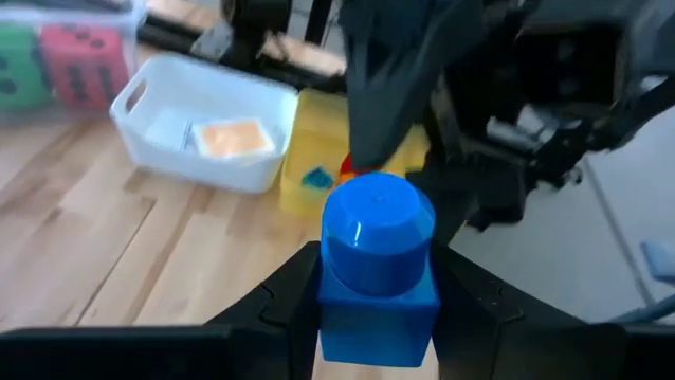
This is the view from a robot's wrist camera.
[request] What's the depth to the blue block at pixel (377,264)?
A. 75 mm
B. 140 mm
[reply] A.
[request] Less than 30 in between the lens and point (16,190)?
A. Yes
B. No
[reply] A.
